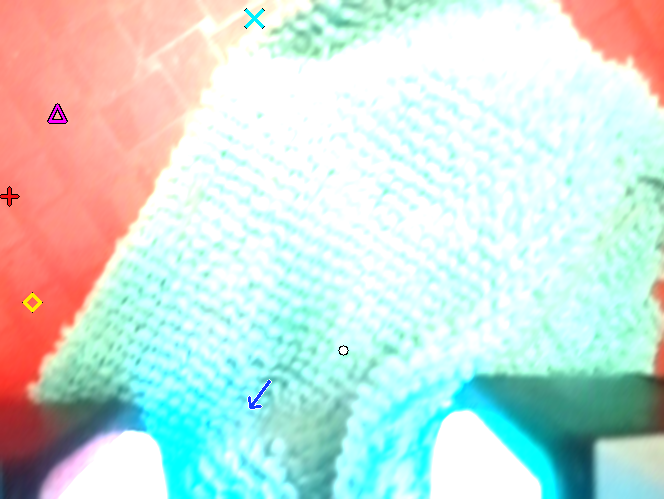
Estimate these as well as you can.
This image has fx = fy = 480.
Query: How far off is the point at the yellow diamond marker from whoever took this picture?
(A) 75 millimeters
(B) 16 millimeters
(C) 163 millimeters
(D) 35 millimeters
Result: A
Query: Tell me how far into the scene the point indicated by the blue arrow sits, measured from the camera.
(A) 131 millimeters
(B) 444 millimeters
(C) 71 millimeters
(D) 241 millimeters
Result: C
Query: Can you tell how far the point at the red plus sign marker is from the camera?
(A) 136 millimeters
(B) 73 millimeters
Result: B
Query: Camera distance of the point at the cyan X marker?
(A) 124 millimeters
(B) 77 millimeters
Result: B
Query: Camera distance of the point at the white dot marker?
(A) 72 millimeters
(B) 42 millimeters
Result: A
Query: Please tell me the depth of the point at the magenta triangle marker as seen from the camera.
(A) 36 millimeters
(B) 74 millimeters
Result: B
